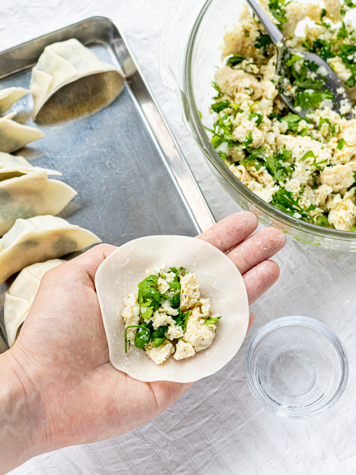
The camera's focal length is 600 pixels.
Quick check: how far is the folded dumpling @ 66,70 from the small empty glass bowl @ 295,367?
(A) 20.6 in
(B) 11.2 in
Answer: (B) 11.2 in
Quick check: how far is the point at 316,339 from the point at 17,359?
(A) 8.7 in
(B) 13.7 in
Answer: (A) 8.7 in
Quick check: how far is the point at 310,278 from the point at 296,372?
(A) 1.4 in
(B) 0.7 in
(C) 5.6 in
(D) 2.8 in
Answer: (D) 2.8 in
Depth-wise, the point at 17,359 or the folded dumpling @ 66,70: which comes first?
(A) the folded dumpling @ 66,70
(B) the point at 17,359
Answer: (B) the point at 17,359
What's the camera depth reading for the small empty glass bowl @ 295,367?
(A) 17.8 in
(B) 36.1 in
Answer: (A) 17.8 in
